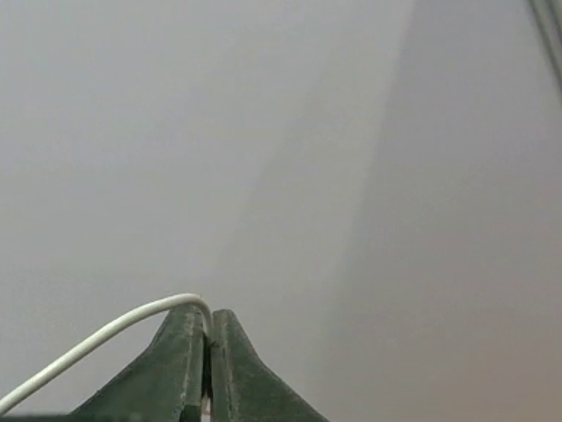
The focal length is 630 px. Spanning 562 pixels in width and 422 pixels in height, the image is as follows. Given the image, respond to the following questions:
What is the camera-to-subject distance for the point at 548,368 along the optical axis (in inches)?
40.18

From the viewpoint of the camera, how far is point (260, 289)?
0.799 meters

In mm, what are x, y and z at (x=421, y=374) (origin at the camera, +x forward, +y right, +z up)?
(916, 197, -234)

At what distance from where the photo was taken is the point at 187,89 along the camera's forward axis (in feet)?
2.448

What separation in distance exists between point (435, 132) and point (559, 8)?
0.927ft

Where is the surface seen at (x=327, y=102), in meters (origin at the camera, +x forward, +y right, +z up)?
(0.830, 0.057, 0.138)

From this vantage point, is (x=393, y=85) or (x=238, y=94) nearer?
(x=238, y=94)

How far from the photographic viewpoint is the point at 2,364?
2.180 feet

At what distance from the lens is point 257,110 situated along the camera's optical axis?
0.787m

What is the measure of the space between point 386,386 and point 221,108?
1.464ft

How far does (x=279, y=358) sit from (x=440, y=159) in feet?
1.165

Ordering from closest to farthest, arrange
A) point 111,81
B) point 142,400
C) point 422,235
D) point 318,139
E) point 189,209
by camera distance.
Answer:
point 142,400
point 111,81
point 189,209
point 318,139
point 422,235

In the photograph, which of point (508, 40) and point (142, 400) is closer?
point (142, 400)

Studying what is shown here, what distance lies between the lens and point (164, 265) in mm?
742

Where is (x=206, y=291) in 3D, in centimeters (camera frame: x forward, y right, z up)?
(76.8, -9.3, -9.9)

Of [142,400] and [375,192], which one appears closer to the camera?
[142,400]

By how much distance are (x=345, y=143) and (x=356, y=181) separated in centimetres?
5.3

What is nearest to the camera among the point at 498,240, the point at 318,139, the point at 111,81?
the point at 111,81

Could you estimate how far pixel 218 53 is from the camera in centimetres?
76.2

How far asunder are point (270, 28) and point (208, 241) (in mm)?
274

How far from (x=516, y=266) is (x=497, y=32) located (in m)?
0.342

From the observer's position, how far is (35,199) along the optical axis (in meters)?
0.674

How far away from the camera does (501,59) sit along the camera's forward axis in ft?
3.119
